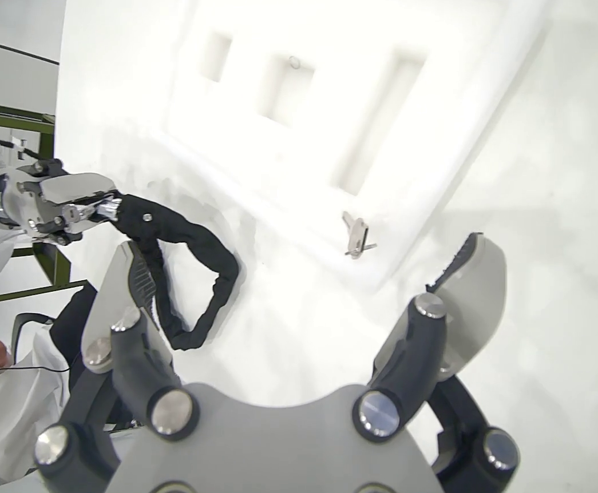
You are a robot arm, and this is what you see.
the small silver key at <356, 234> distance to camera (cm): 15.8
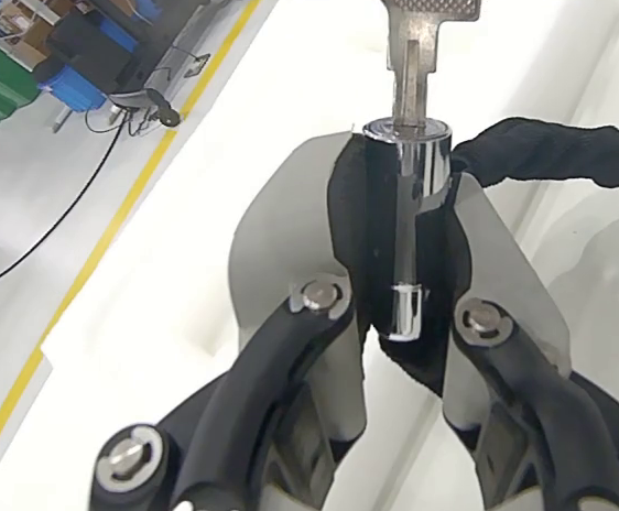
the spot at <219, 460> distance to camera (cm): 7.1
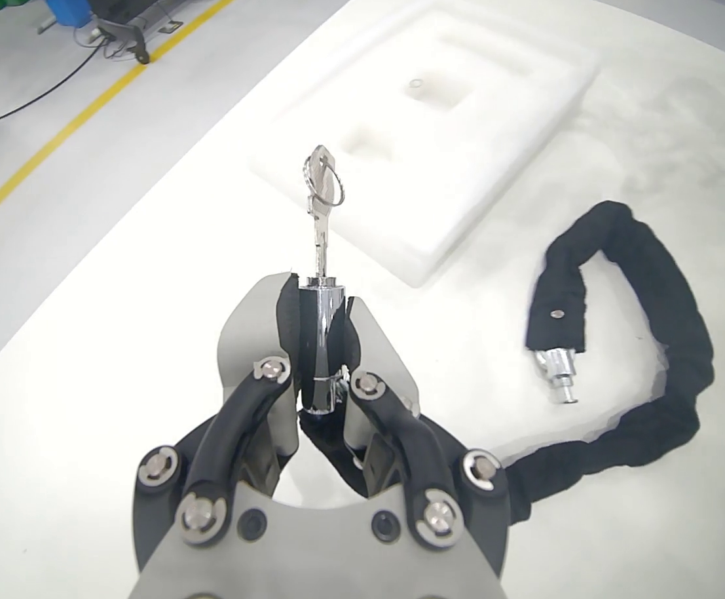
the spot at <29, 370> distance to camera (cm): 20.5
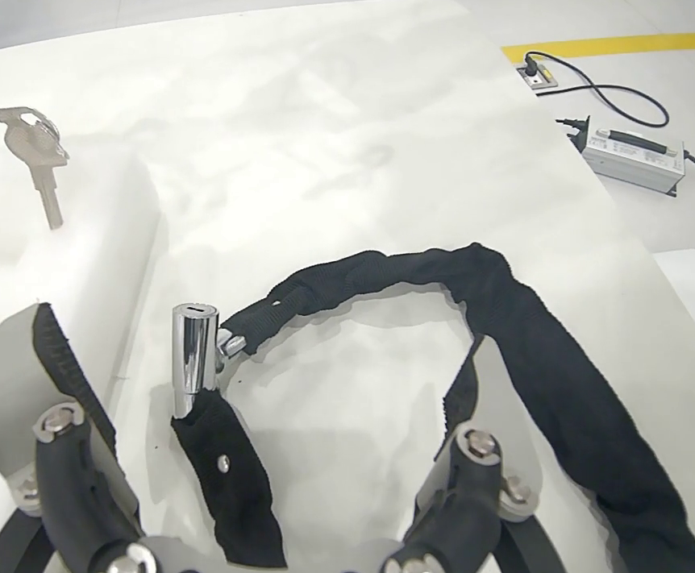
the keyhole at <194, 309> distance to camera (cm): 14.8
